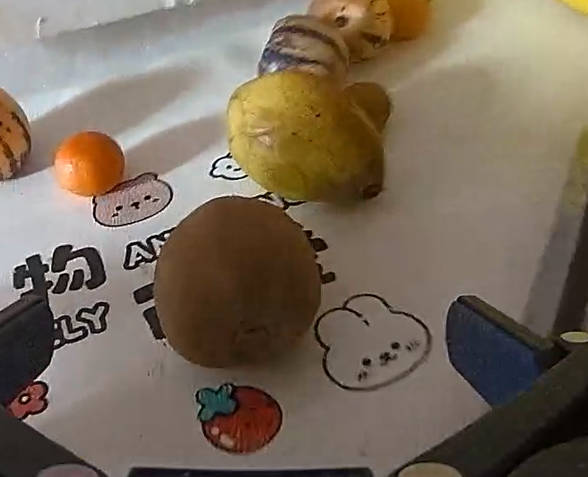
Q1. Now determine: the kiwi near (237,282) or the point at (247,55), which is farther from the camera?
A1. The point at (247,55) is more distant.

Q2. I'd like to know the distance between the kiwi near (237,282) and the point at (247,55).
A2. Close to 22.0 cm.

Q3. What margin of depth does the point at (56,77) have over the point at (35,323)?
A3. About 23.9 cm.

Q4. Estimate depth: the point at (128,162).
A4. Estimated at 30.2 cm.

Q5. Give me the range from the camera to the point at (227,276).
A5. Around 18.9 cm.

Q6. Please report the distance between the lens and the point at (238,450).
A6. I'd estimate 19.0 cm.

